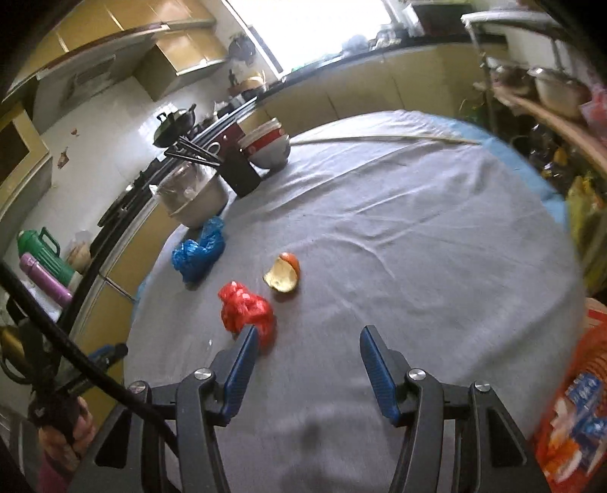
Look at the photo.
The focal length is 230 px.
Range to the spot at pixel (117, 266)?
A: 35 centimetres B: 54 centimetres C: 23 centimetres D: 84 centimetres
B
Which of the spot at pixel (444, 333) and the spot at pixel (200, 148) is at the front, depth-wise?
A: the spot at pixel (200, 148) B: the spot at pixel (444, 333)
B
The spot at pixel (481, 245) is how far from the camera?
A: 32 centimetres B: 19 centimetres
B
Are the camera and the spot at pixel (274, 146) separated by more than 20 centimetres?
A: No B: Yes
B
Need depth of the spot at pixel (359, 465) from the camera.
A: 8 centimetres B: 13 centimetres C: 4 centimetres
B
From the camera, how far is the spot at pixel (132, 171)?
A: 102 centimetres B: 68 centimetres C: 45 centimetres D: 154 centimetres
A
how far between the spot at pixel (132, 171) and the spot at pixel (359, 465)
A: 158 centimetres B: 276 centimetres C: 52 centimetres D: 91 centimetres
A
